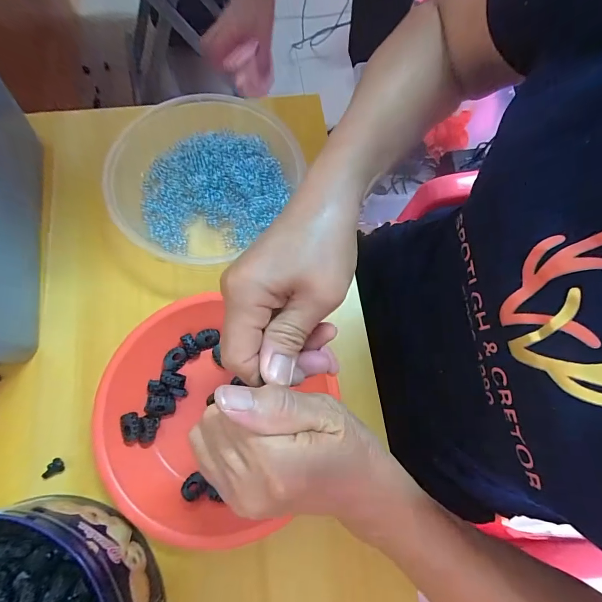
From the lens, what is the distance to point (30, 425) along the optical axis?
0.308 meters

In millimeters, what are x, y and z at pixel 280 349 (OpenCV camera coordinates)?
(-11, 27, 199)

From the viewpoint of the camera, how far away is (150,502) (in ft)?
0.915

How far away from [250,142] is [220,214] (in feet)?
0.281

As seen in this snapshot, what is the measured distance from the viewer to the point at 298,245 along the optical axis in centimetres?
19.0

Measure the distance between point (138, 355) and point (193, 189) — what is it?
0.575ft

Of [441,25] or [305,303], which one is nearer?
[305,303]

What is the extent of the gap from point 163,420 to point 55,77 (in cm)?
120.4

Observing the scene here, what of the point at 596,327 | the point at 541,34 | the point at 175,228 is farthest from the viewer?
the point at 175,228

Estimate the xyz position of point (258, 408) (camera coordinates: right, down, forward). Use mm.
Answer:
(-20, 51, 171)

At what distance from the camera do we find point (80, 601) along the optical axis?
229mm

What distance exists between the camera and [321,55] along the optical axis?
1.130m

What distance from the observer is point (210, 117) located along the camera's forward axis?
0.375 meters

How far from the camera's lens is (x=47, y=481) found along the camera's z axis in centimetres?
29.2

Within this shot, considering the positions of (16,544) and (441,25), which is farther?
(441,25)

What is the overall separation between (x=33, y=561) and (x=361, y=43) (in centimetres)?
96.1

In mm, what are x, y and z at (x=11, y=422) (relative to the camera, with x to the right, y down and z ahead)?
(-248, 104, 307)

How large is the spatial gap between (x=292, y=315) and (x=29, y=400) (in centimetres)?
27.2

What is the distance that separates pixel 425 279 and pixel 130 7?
1.404 meters

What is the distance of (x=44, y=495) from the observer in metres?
0.290

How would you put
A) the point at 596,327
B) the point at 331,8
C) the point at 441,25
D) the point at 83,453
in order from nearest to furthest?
the point at 596,327 → the point at 441,25 → the point at 83,453 → the point at 331,8

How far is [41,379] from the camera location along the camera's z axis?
32.1 cm
